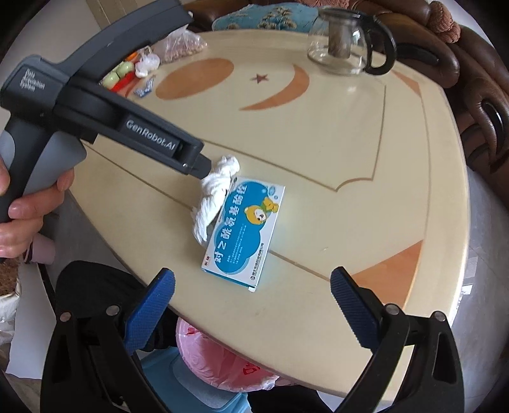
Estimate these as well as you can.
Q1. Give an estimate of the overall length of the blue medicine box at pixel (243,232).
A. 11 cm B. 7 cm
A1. A. 11 cm

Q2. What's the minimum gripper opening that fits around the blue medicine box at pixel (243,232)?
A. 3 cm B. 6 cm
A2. B. 6 cm

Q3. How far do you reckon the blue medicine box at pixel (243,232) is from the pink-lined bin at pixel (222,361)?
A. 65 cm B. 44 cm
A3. B. 44 cm

